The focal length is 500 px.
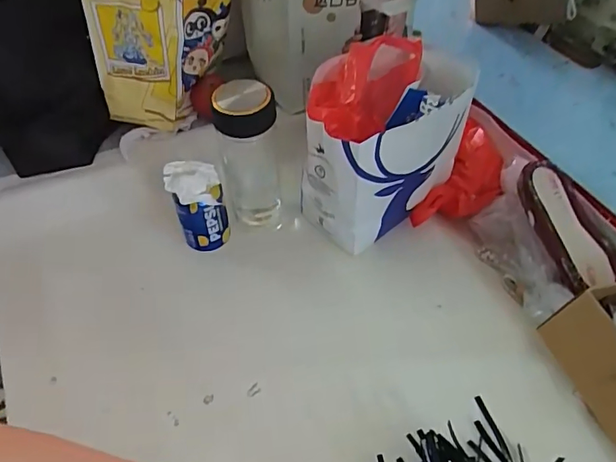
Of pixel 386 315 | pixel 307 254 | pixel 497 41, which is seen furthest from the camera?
pixel 497 41

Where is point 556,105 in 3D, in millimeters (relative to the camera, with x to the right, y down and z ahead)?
(431, -218, 870)

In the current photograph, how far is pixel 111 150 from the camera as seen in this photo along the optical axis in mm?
775

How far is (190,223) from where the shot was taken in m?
0.672

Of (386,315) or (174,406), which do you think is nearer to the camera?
(174,406)

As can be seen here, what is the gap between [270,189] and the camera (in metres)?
0.826

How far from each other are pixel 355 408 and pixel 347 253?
0.728 ft

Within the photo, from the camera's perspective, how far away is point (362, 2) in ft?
2.353

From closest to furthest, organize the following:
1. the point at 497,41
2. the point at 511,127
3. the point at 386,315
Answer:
1. the point at 386,315
2. the point at 511,127
3. the point at 497,41

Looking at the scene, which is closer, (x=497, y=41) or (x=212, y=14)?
(x=212, y=14)

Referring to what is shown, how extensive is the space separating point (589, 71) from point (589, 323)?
0.596m

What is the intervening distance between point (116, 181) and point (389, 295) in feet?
1.435

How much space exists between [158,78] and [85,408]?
0.453 m

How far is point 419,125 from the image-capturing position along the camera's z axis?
587 millimetres

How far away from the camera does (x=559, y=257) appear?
67.6 cm

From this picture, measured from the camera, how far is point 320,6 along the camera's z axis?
0.715 meters

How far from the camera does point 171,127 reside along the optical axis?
785 mm

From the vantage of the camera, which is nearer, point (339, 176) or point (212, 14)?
point (339, 176)

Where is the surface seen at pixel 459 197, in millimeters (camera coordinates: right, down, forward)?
(228, -51, 755)

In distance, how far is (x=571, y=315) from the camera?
22.22 inches

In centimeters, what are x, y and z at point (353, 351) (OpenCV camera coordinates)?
(5.6, 14.8, 61.8)

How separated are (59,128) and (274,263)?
377 millimetres

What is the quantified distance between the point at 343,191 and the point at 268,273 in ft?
0.550
